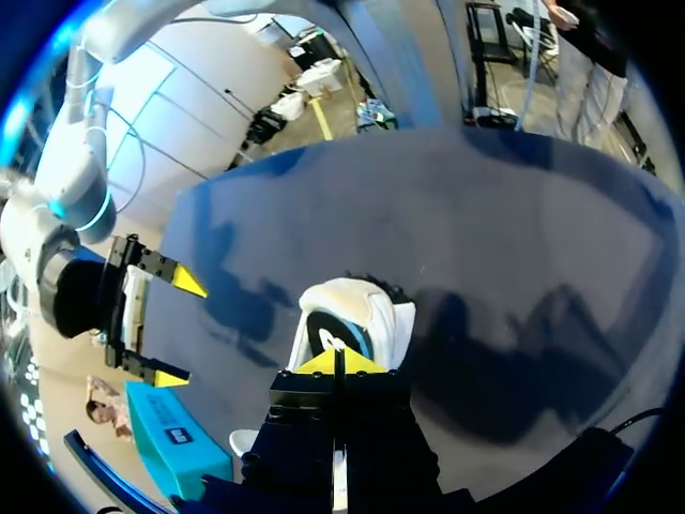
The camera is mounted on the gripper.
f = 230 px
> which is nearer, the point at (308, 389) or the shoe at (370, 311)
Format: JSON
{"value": "point at (308, 389)"}
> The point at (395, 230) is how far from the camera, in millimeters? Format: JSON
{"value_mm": 269}
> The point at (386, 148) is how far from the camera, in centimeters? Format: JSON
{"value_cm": 31.0}
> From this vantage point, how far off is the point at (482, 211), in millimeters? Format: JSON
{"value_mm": 224}
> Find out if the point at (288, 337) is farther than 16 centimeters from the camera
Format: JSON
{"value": true}
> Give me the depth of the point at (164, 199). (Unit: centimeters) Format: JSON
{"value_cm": 150.8}
